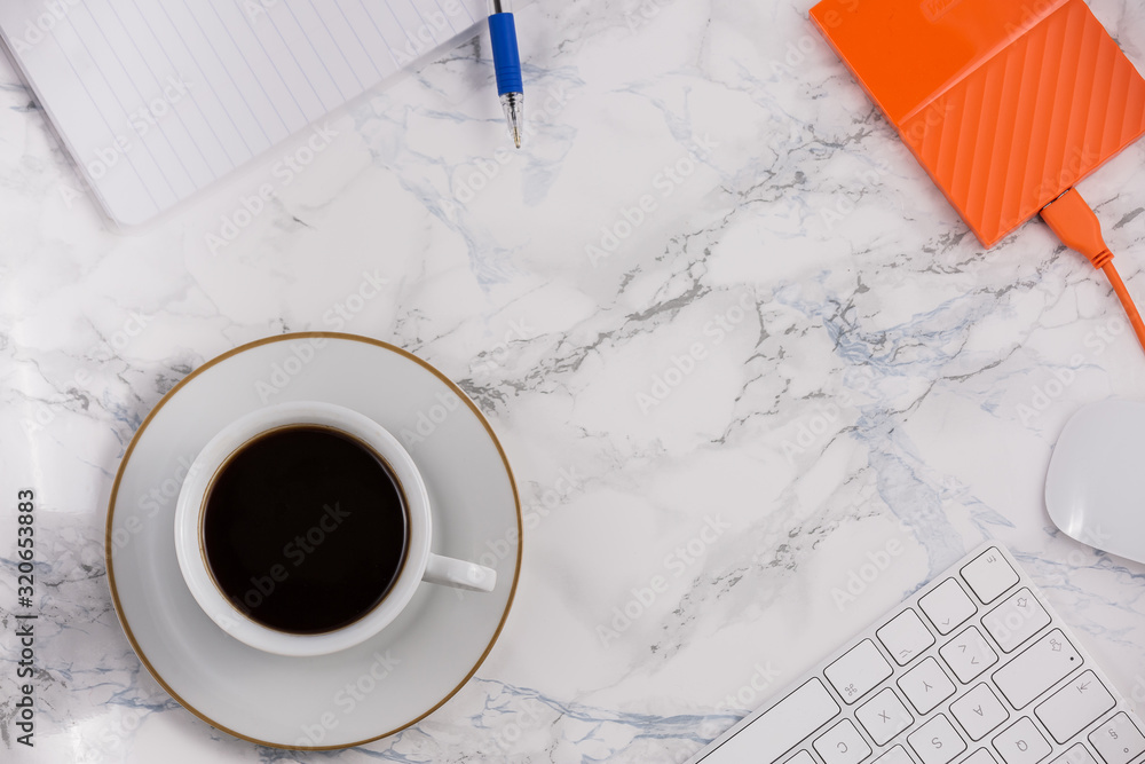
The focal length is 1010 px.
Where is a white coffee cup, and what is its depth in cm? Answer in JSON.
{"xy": [416, 530], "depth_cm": 32.8}
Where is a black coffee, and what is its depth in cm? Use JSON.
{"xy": [303, 528], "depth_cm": 34.4}
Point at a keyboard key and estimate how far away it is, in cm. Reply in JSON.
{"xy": [1036, 669], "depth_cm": 37.4}
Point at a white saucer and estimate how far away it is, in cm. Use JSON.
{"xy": [378, 662], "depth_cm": 35.4}
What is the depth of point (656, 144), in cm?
39.0
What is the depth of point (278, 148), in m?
0.38
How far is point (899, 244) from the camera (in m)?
0.40
